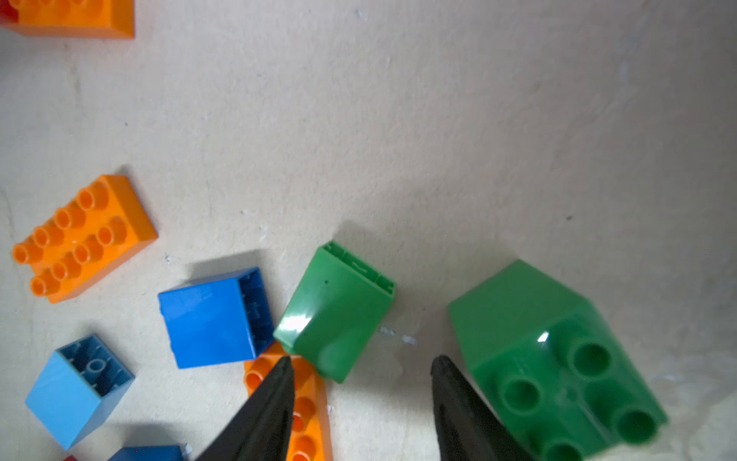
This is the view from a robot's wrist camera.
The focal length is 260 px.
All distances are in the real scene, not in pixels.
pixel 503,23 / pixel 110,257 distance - 7.1 inches
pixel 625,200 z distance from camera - 3.4 inches
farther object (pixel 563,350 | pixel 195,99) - pixel 195,99
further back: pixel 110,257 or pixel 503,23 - pixel 110,257
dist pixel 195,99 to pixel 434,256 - 4.6 inches
